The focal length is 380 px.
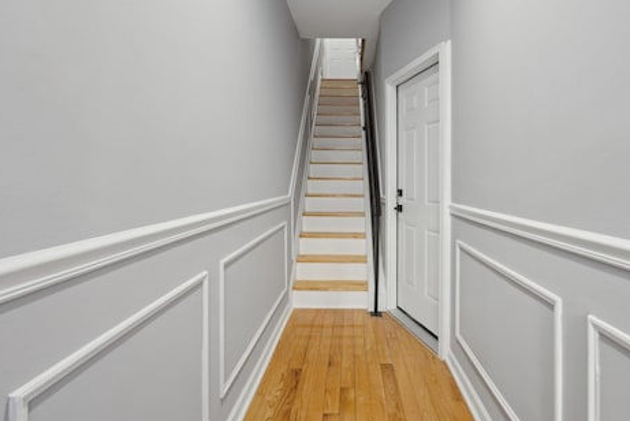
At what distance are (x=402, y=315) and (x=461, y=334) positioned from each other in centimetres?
95

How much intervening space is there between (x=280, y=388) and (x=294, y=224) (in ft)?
4.99

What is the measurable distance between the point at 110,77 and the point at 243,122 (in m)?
0.99

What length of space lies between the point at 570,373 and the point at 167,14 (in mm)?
1523

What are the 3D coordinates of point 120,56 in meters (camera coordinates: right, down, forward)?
(-0.44, -0.35, 0.89)

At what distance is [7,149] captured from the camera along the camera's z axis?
0.62 m

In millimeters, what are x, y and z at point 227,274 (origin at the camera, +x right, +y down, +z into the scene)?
(-353, 257, 1647)

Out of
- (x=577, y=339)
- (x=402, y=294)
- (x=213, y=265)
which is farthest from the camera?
(x=402, y=294)

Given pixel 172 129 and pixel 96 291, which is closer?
pixel 96 291

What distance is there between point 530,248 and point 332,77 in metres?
6.51

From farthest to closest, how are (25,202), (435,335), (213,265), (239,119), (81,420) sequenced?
(435,335)
(239,119)
(213,265)
(81,420)
(25,202)

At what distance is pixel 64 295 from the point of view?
0.75 m

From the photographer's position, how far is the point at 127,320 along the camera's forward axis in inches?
36.8

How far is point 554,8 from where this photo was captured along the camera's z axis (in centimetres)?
103

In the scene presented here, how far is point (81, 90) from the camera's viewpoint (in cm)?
77

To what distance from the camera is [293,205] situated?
3.28 meters

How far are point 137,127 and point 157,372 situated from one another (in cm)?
65

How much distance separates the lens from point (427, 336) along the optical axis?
254cm

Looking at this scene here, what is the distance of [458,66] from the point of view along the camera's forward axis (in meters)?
1.96

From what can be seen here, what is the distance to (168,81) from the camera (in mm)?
1117

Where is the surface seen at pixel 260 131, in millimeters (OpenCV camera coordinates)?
(-298, -448, 2149)

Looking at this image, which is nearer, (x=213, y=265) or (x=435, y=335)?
(x=213, y=265)

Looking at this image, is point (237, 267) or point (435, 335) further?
point (435, 335)
